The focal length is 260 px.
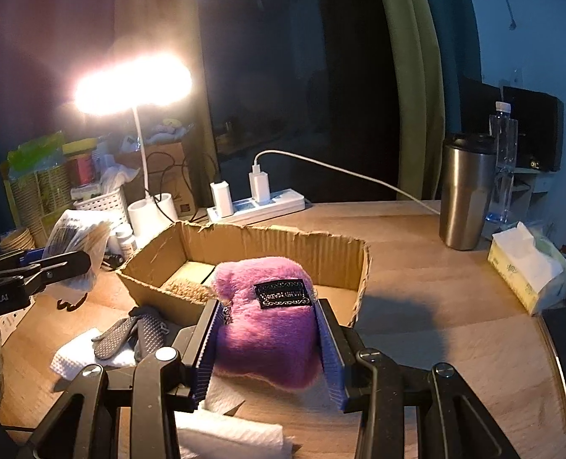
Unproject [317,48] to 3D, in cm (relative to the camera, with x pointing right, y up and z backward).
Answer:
(12.7, 61.2, -71.6)

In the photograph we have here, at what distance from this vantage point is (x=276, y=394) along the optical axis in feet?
0.606

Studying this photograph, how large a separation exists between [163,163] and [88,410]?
0.507m

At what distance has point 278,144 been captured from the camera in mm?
839

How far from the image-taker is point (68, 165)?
35.2 centimetres

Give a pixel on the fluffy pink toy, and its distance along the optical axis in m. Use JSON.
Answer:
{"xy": [266, 328], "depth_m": 0.100}

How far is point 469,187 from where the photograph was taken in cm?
28.4

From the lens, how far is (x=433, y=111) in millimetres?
757

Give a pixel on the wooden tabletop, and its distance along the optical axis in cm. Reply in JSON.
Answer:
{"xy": [417, 298], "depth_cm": 26.2}

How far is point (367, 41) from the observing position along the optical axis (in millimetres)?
703

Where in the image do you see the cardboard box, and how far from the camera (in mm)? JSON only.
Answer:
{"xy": [254, 240], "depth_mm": 313}

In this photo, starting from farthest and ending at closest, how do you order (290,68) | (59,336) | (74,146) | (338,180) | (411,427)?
(338,180), (290,68), (74,146), (59,336), (411,427)

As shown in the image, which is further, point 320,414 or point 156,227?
point 156,227

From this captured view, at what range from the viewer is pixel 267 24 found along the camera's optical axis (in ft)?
2.156

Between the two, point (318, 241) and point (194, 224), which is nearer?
point (318, 241)

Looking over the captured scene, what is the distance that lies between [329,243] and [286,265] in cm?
15.1

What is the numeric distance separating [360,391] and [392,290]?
0.246 metres

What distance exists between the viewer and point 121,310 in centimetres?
28.4

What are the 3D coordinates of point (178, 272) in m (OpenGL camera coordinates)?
(-0.149, -0.061, -0.347)

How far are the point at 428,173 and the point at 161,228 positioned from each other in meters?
0.906
